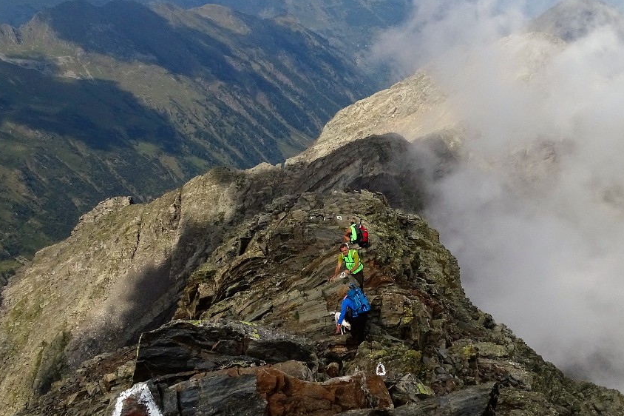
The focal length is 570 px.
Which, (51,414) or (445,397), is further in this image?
(51,414)

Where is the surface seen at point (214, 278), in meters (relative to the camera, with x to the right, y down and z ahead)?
(-10.50, 7.81, 62.47)

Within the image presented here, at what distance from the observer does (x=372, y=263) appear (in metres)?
50.3

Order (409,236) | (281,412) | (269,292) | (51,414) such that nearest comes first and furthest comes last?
(281,412) → (51,414) → (269,292) → (409,236)

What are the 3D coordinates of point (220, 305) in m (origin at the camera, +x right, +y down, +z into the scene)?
(-8.45, 9.23, 54.08)

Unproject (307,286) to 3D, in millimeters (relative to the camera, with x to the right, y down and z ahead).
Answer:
(-350, 6836, 49277)

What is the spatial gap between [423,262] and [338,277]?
1565cm

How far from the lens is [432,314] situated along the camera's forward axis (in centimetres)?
4644

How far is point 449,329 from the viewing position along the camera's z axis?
4602 cm

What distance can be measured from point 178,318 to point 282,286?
1923cm

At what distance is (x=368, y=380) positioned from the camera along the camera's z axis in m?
27.9

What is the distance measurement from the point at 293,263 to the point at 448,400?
31623 millimetres

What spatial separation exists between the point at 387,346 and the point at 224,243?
40.9 meters

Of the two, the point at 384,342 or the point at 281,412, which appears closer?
the point at 281,412

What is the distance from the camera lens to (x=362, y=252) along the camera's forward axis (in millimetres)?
50929

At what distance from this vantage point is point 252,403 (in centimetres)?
2495

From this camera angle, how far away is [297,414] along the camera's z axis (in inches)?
988

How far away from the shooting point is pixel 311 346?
3510 centimetres

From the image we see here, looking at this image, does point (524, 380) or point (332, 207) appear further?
point (332, 207)

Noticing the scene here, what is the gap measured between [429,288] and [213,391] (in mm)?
31229

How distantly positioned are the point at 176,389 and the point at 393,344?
16.4 meters

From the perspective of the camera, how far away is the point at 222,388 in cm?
2540

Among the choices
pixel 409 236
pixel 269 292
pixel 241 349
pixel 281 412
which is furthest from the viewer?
pixel 409 236
